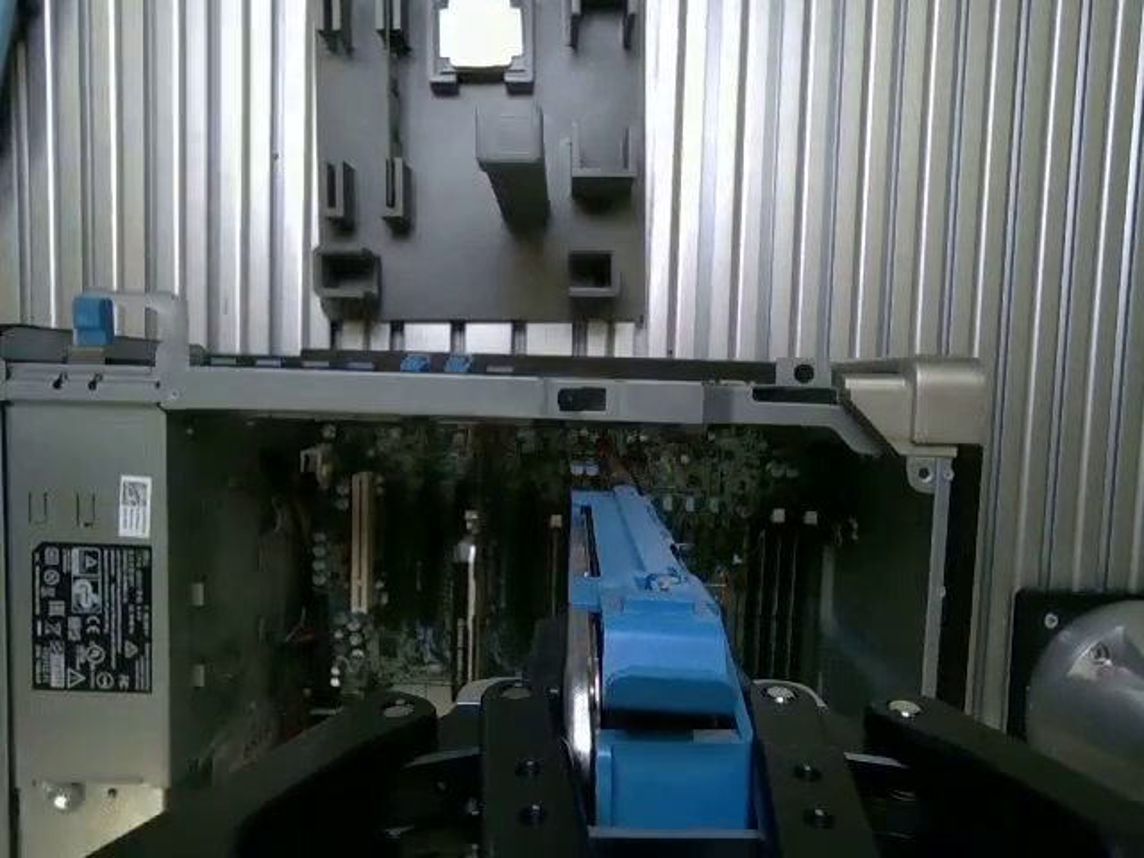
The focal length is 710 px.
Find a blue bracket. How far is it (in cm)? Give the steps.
Location: (676, 733)
Endpoints: (601, 667), (731, 651)
Span in pixels = √((731 - 601)² + (667 - 651)²) = 131 px
Actual span ≈ 2.0 cm
Depth = focal length · actual span / span in pixels = 710 · 2.0 / 131 = 10.8 cm
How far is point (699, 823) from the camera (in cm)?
10.0
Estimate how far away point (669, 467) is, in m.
0.436
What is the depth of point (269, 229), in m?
0.447
